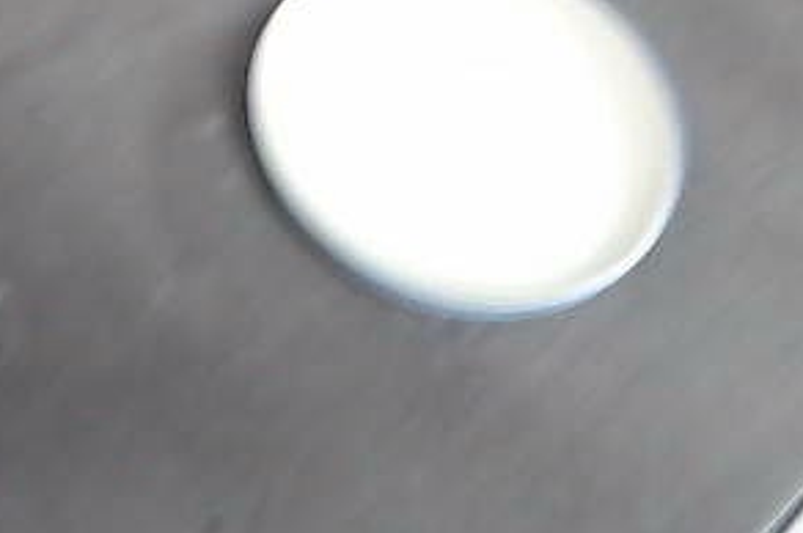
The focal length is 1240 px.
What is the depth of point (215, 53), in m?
0.610
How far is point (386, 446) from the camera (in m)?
0.525
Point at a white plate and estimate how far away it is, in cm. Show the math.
Pixel: (466, 125)
Opposite edges: (280, 2), (646, 246)
Span in pixels = sqrt((646 - 280)^2 + (246 - 2)^2) = 440 px
True span: about 20.7 cm
Distance from the camera = focal length * true span / span in pixels = 1240 * 20.7 / 440 = 58.3 cm
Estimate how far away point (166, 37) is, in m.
0.609
